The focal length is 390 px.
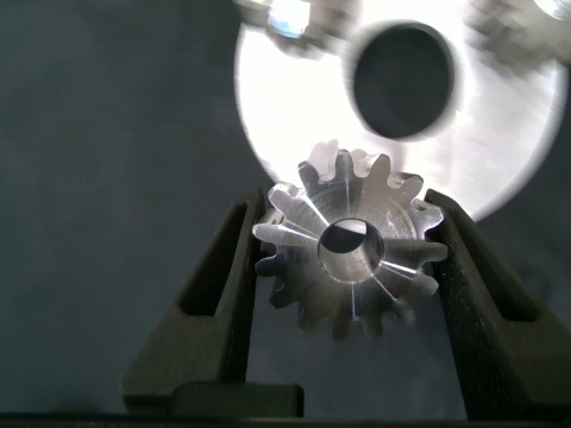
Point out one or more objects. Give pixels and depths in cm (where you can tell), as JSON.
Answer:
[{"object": "round silver plate", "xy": [286, 119], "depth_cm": 16.9}, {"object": "larger gear", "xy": [345, 252]}]

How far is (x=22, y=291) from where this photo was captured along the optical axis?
7.73 inches

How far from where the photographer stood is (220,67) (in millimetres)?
175

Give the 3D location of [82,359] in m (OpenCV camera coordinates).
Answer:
(-0.101, 0.073, 0.199)

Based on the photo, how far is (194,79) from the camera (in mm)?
176

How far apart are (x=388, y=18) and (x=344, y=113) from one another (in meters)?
0.044

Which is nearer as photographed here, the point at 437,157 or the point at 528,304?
the point at 528,304

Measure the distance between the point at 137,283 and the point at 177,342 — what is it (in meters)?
0.131

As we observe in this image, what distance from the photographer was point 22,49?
0.180m

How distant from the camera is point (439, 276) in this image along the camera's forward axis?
10.2cm

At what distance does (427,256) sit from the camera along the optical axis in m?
0.095

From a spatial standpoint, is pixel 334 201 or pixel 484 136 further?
pixel 484 136

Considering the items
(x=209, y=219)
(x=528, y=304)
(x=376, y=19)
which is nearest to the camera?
(x=528, y=304)

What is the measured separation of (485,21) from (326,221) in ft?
0.392

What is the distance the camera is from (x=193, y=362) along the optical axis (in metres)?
0.069

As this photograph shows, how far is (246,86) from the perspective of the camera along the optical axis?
0.554 feet

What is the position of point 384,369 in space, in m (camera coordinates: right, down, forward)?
(0.050, 0.078, 0.189)

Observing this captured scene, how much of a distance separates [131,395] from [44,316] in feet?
0.536
